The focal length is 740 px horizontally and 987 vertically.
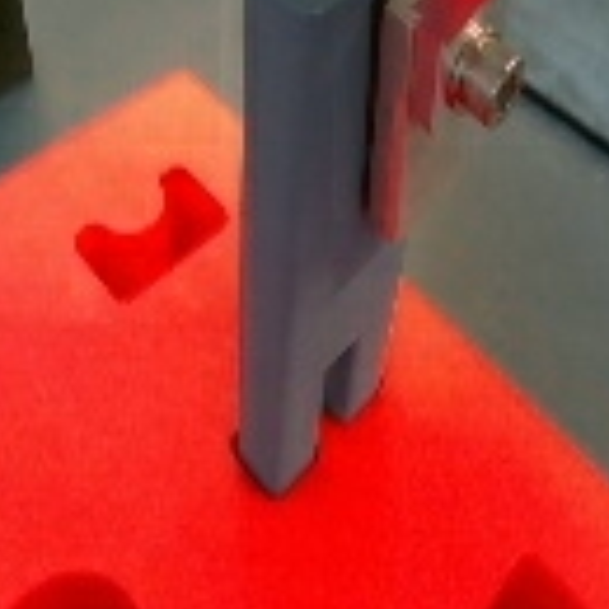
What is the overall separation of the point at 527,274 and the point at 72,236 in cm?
17.8

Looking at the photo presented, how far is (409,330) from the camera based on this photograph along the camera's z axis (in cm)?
20.9

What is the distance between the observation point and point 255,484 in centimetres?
17.5

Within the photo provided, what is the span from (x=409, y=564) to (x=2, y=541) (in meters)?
0.092

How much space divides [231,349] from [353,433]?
0.037 m

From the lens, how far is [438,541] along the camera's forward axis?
17.6 cm

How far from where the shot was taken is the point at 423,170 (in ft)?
0.409

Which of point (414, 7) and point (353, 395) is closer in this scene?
point (414, 7)

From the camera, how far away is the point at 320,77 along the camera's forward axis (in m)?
0.110

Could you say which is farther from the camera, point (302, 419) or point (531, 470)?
point (531, 470)

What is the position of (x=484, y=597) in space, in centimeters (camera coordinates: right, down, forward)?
(4.2, 5.1, 17.0)

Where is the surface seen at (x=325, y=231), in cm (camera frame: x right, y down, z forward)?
(0.4, -1.0, 13.0)

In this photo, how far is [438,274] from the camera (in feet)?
0.959

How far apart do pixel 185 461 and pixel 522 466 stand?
0.087 meters

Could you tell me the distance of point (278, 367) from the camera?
147 mm

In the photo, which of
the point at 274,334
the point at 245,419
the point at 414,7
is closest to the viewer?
the point at 414,7

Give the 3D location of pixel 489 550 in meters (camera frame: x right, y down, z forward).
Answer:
(0.045, 0.045, 0.177)

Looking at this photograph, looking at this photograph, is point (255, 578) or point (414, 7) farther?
point (255, 578)

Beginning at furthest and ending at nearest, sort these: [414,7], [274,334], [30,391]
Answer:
[30,391]
[274,334]
[414,7]

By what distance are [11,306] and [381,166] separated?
0.121m

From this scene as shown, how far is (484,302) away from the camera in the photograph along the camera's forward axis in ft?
0.942

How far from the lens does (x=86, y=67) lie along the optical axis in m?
0.341

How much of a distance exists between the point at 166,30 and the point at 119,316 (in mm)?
192
